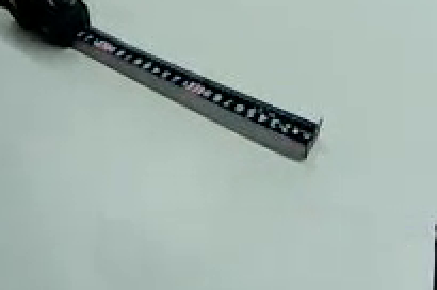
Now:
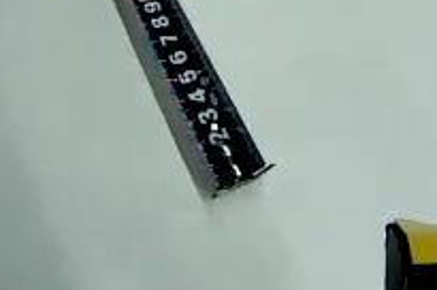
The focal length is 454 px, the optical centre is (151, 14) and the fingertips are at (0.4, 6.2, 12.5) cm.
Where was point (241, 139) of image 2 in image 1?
[297, 122]
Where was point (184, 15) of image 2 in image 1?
[226, 87]
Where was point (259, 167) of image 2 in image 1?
[315, 127]
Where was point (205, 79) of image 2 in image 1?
[260, 109]
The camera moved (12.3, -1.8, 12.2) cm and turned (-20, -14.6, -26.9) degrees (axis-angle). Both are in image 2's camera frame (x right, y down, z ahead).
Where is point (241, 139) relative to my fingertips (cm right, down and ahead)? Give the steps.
In image 1: (297, 122)
Lens distortion: large, but it has little effect on this depth
Corrected for the turn = (297, 122) rotated by (20, 14.6, 26.9) degrees = (390, 55)
Shift in x = 390 - 241 = 149 px
Pixels from centre = 390 - 151 = 239 px
Depth = (focal length * move right - pixels from centre * move ahead) / shift = (454 * 12.3 - 239 * 12.2) / 149 = (5584.2 - 2915.8) / 149 = 2668.4 / 149 = 17.9 cm
Right of the camera ~ 3.7 cm
Down from the camera ~ 5.1 cm
From the fingertips = (right, down, depth) - fingertips = (3.7, 5.1, 17.9) - (0.4, 6.2, 12.5) = (3.3, -1.1, 5.4) cm
Between the fingers? no
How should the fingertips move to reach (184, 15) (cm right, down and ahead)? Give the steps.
In image 1: (226, 87)
Lens distortion: small
Corrected for the turn = (226, 87) rotated by (20, 14.6, 26.9) degrees = (341, -12)
Shift in x = 341 - 184 = 157 px
Pixels from centre = 341 - 151 = 190 px
Depth = (focal length * move right - pixels from centre * move ahead) / shift = (454 * 12.3 - 190 * 12.2) / 157 = (5584.2 - 2318) / 157 = 3266.2 / 157 = 20.8 cm
Right of the camera = (x - centre x) * depth / focal length = (184 - 151) * 20.8 / 454 = 1.5 cm
Down from the camera = (y - centre y) * depth / focal length = (15 - 14) * 20.8 / 454 = 0.0 cm
From the fingertips = (right, down, depth) - fingertips = (1.5, 0.0, 20.8) - (0.4, 6.2, 12.5) = (1.1, -6.2, 8.3) cm
Between the fingers? no
